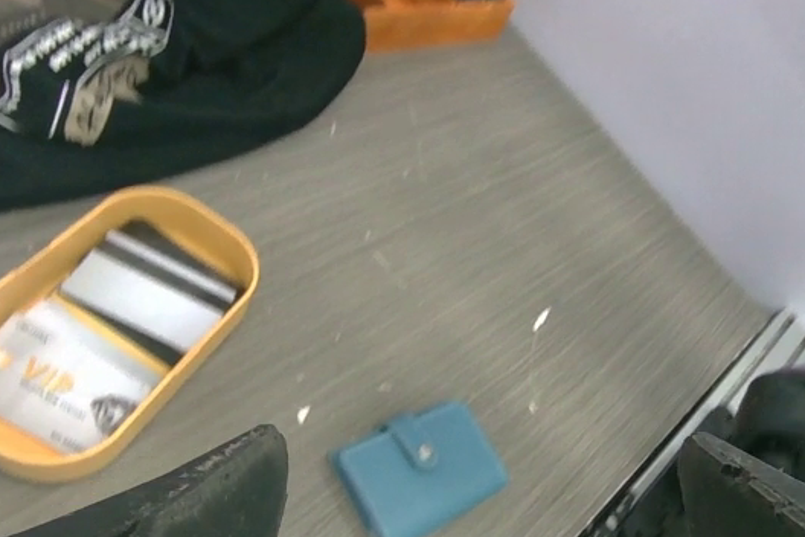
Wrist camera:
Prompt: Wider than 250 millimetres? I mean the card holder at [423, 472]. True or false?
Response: false

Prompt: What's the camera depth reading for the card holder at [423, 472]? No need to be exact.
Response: approx. 441 millimetres

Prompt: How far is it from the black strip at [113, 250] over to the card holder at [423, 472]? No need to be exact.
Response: approx. 241 millimetres

